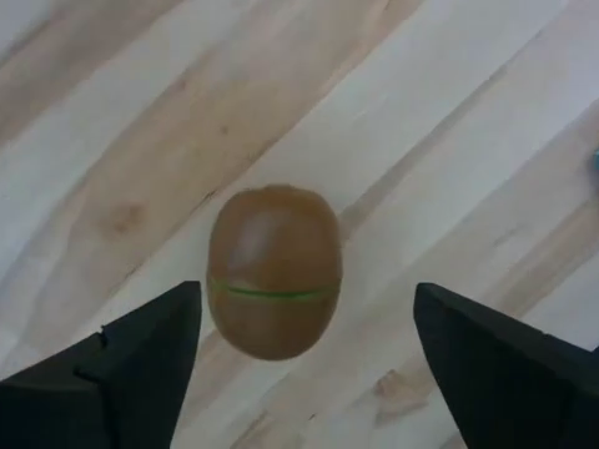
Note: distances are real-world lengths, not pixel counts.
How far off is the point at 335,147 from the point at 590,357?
0.430 feet

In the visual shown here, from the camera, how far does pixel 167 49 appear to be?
0.548 ft

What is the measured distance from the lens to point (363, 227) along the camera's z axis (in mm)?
195

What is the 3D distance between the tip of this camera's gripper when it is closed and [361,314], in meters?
0.102

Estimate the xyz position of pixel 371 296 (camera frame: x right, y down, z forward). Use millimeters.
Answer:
(35, 36, 203)

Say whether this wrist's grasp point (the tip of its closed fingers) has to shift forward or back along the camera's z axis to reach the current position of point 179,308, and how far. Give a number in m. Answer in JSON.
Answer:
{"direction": "back", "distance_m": 0.024}

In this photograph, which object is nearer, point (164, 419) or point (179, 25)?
point (164, 419)

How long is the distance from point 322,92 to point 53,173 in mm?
126

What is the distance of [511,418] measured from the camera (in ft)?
0.238

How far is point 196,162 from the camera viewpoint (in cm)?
18.0

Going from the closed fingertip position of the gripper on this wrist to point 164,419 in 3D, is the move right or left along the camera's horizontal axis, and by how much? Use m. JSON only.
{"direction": "left", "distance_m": 0.030}

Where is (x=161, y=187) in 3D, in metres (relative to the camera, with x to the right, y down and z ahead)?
(-0.064, -0.017, 0.184)

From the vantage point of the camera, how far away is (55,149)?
6.78 inches

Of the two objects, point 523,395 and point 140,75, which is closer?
point 523,395

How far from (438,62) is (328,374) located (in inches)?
6.24

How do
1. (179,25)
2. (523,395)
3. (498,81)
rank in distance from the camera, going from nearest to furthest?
1. (523,395)
2. (179,25)
3. (498,81)

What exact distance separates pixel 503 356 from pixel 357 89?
0.438ft

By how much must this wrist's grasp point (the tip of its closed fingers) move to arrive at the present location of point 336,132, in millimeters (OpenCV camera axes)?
(13, -61, 72)

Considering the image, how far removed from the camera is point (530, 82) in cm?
19.4

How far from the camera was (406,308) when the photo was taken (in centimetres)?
20.7

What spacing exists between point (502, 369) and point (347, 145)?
0.416 ft

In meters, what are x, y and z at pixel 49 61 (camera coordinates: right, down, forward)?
(-0.104, -0.068, 0.161)

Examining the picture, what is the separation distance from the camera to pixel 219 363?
0.659ft

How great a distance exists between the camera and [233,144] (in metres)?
0.178

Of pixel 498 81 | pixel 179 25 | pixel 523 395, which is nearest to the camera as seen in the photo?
pixel 523 395

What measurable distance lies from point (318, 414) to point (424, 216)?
0.117 meters

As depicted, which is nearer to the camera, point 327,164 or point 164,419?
point 164,419
